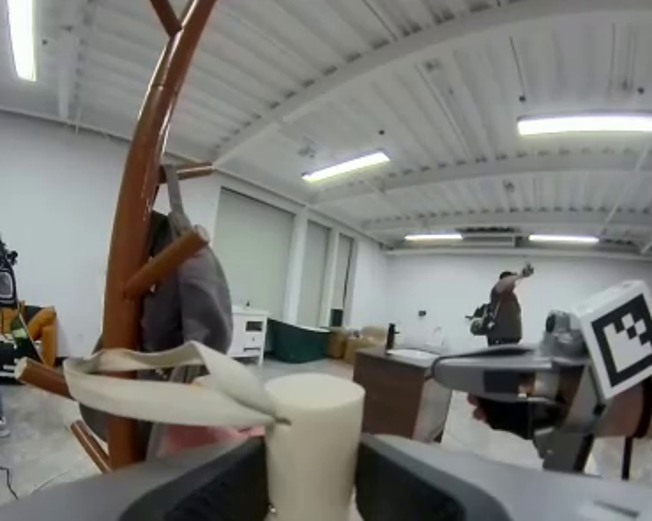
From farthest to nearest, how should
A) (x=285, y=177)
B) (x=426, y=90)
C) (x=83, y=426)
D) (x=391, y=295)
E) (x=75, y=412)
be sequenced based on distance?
(x=391, y=295) → (x=285, y=177) → (x=426, y=90) → (x=75, y=412) → (x=83, y=426)

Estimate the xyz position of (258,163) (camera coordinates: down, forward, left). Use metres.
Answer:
(-1.400, 3.681, 0.926)

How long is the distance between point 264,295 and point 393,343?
270.7 centimetres

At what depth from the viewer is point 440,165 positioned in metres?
3.295

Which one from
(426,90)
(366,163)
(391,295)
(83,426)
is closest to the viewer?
(83,426)

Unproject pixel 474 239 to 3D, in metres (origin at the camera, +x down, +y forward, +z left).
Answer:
(-0.472, 4.882, -2.847)

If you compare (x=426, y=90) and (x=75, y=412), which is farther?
(x=426, y=90)

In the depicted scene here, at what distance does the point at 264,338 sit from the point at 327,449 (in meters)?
3.676

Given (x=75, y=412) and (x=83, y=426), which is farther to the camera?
(x=75, y=412)

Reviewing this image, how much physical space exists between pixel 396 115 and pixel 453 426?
9.866 ft

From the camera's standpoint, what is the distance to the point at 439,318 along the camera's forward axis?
5.074 meters

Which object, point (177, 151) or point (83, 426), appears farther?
point (177, 151)

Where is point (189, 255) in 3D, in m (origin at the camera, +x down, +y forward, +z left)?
(-0.006, 0.183, 0.100)

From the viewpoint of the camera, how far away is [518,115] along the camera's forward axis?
2.101 metres

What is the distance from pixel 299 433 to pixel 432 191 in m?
4.375

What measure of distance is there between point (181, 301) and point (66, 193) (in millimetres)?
3320

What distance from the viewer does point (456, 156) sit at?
9.922ft

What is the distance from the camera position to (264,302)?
414.1 centimetres

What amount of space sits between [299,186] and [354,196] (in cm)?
91.5

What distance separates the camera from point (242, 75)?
2103 mm

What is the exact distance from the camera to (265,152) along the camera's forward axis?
3.378m

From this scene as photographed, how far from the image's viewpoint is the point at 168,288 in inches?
8.52

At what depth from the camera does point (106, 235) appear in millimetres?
2424
